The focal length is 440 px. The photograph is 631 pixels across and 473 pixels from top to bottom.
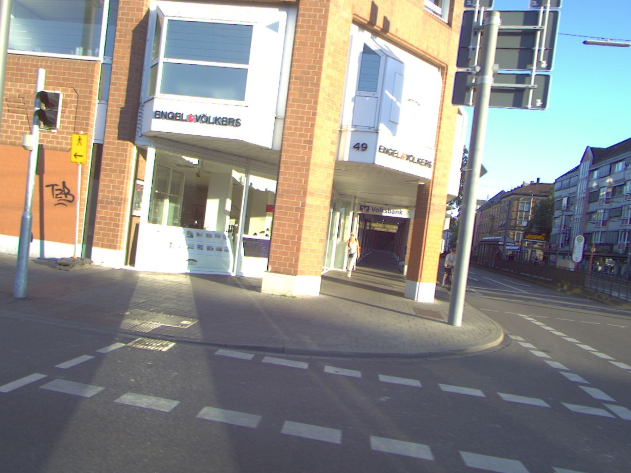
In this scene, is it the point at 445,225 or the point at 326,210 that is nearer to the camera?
the point at 326,210

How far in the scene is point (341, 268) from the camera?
19.1 meters

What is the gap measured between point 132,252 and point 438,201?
8.57 metres

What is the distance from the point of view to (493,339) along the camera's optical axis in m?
8.14

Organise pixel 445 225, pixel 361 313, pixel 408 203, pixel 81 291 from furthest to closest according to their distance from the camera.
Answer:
pixel 408 203 → pixel 445 225 → pixel 361 313 → pixel 81 291

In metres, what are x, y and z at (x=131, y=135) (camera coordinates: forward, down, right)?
(10.37, -2.35, -4.44)

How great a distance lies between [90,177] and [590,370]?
1095 centimetres

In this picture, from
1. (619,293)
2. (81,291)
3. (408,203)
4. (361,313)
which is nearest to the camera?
(81,291)

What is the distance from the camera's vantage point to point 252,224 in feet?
63.6

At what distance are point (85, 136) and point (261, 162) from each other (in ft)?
15.1

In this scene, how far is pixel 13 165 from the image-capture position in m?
10.6

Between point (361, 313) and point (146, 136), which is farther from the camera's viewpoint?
point (146, 136)

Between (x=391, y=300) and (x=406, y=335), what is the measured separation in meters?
4.24

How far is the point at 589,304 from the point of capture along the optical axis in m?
19.0

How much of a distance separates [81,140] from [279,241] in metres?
4.96

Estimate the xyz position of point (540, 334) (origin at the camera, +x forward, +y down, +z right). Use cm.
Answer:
(986, 211, 499)

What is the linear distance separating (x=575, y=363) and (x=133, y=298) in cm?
753

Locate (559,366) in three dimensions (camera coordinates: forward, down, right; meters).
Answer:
(6.97, 1.96, 3.82)

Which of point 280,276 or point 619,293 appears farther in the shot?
point 619,293

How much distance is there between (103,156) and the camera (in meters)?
10.4

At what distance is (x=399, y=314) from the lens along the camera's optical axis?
370 inches

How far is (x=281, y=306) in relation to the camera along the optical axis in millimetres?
8277

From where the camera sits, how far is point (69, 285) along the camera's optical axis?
791 centimetres
